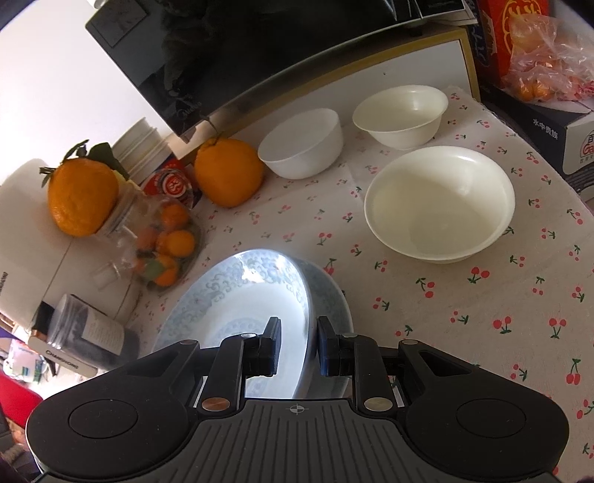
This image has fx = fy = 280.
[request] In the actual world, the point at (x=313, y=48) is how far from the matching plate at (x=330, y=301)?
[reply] roughly 29.6 cm
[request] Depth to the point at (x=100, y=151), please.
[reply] roughly 26.7 cm
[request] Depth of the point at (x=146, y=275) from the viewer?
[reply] roughly 32.1 cm
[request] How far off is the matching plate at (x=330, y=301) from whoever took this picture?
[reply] roughly 15.3 cm
